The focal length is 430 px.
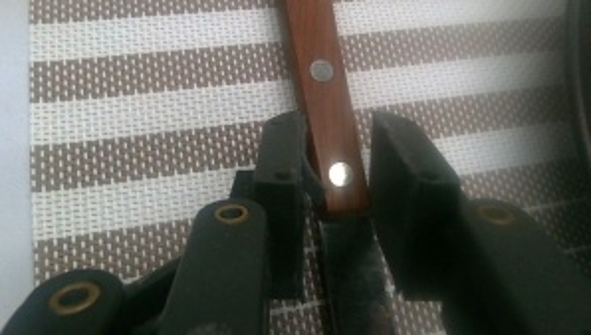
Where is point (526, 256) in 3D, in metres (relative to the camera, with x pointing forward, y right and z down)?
(0.063, 0.033, 0.013)

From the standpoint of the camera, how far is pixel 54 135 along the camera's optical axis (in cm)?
10.4

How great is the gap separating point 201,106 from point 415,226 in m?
0.063

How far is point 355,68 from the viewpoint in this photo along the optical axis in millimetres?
121

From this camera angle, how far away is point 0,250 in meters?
0.096

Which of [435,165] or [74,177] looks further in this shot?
[74,177]

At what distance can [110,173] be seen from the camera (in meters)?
0.104

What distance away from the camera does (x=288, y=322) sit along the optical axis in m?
0.102

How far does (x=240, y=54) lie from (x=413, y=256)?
0.230 ft

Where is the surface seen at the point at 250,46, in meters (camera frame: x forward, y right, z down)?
(0.117, -0.012, -0.034)

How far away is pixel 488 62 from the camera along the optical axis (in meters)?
0.128

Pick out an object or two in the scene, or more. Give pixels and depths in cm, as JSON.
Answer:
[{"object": "placemat", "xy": [151, 74], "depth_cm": 11.1}, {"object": "knife", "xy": [320, 74], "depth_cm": 11.0}]

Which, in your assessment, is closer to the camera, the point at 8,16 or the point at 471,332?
the point at 471,332

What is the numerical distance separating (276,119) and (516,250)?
0.054m

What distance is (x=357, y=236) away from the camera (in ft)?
0.310

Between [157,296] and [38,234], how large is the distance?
0.155ft

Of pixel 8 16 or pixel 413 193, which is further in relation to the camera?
pixel 8 16

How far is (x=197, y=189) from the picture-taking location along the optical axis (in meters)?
0.106
